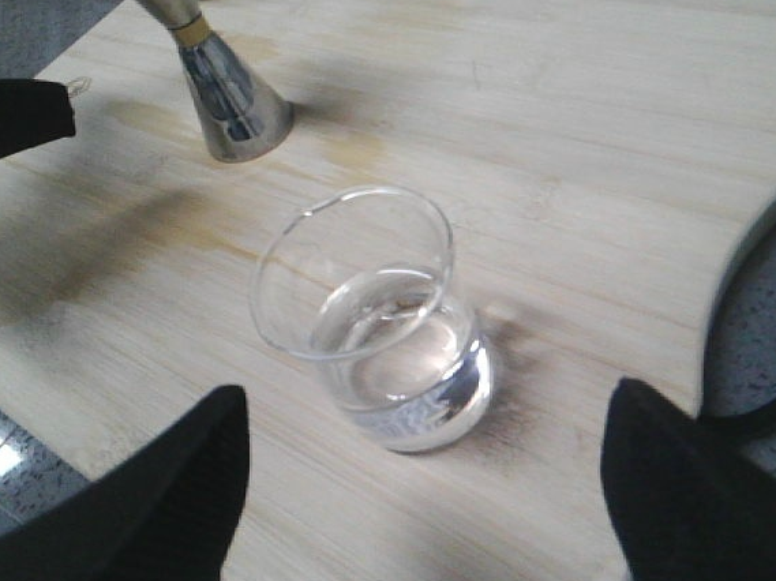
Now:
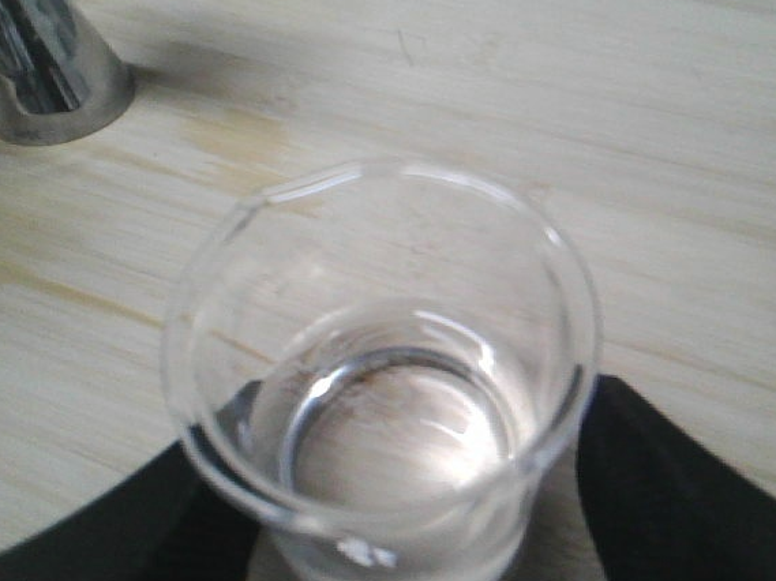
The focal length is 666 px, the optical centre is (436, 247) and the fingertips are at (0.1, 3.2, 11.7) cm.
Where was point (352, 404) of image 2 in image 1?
[393, 319]
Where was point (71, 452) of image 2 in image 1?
[242, 342]
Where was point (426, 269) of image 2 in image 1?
[461, 238]
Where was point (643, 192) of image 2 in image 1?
[631, 182]
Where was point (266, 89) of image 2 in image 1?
[375, 115]
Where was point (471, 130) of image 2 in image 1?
[512, 138]
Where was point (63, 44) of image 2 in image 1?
[245, 97]
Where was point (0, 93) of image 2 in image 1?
[215, 130]
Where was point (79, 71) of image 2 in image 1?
[256, 114]
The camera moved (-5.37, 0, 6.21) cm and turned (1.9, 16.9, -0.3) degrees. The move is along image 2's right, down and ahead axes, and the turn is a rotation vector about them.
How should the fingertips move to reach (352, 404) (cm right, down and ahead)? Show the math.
Same point in image 1: (393, 319)
Lens distortion: small
With the camera's turn undone = (393, 319) rotated by (-1.9, -16.9, 0.3) degrees = (185, 346)
Shift in x = 185 - 352 = -167 px
Pixels from centre = 185 - 436 = -251 px
Depth = (focal length * move right - pixels from centre * move ahead) / shift = (666 * (-5.37) - (-251) * 6.21) / (-167) = (-3576.42 - (-1558.71)) / (-167) = -2017.71 / (-167) = 12.1 cm
Right of the camera = (x - centre x) * depth / focal length = (352 - 436) * 12.1 / 666 = -1.5 cm
Down from the camera = (y - centre y) * depth / focal length = (404 - 247) * 12.1 / 666 = 2.9 cm
From the fingertips = (right, down, depth) - fingertips = (-1.5, 2.9, 12.1) - (0.1, 3.2, 11.7) = (-1.6, -0.3, 0.4) cm
Between the fingers? yes
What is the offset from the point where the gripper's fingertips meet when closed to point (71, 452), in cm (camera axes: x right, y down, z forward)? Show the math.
Same point in image 1: (242, 342)
Lens distortion: small
With the camera's turn undone = (242, 342) rotated by (-1.9, -16.9, 0.3) degrees = (-2, 379)
Shift in x = -2 - 71 = -73 px
Pixels from centre = -2 - 436 = -438 px
Depth = (focal length * move right - pixels from centre * move ahead) / shift = (666 * (-5.37) - (-438) * 6.21) / (-73) = (-3576.42 - (-2719.98)) / (-73) = -856.44 / (-73) = 11.7 cm
Right of the camera = (x - centre x) * depth / focal length = (71 - 436) * 11.7 / 666 = -6.4 cm
Down from the camera = (y - centre y) * depth / focal length = (452 - 247) * 11.7 / 666 = 3.6 cm
From the fingertips = (right, down, depth) - fingertips = (-6.4, 3.6, 11.7) - (0.1, 3.2, 11.7) = (-6.5, 0.4, 0.0) cm
Between the fingers? no
